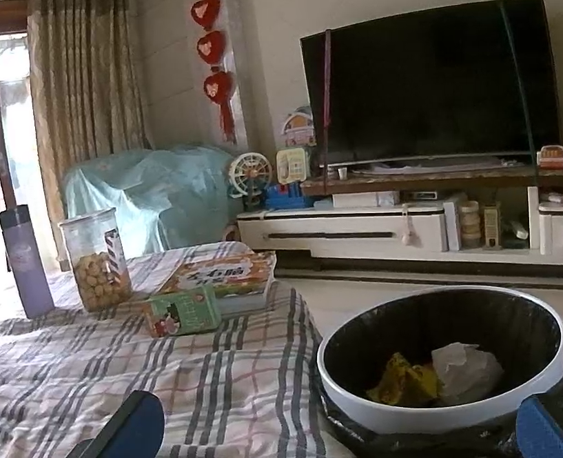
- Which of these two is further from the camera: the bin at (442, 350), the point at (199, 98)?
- the point at (199, 98)
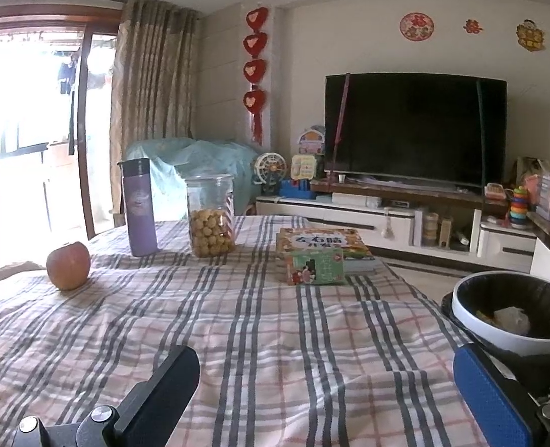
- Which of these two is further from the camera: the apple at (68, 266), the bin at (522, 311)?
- the apple
